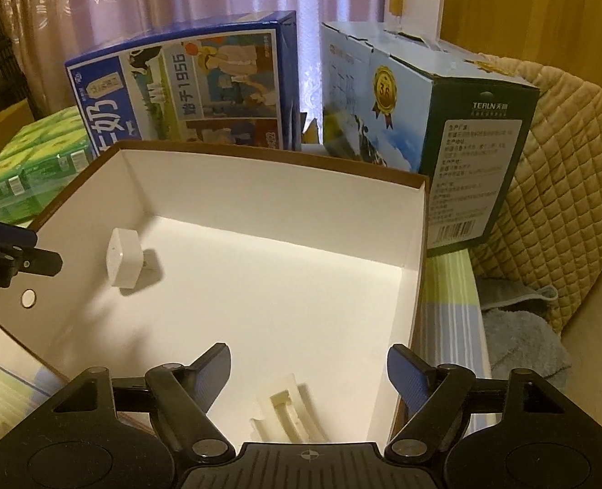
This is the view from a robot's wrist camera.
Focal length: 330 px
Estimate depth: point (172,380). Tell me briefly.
84 millimetres or so.

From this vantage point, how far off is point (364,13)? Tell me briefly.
About 1017 millimetres.

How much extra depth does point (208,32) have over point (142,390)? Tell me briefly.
Something like 203 millimetres.

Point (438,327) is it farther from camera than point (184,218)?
no

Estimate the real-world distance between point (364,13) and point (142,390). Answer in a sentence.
It comes to 1316 millimetres.

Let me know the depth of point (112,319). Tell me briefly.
Looks like 317 millimetres.

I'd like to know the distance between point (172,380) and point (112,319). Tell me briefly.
Looks like 289 millimetres.

